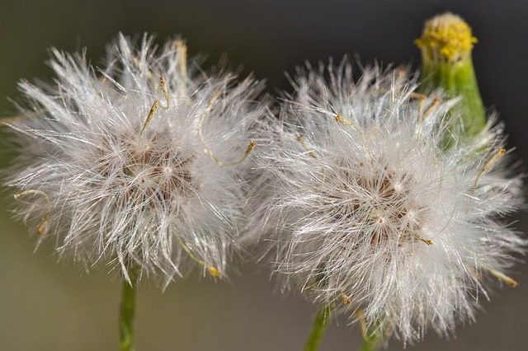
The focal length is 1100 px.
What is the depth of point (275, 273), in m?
0.07
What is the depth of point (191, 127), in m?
0.07
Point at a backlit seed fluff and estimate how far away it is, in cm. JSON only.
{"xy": [384, 201], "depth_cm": 7.4}
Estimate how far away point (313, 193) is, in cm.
7.4
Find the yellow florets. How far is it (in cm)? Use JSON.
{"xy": [446, 38], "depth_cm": 8.0}
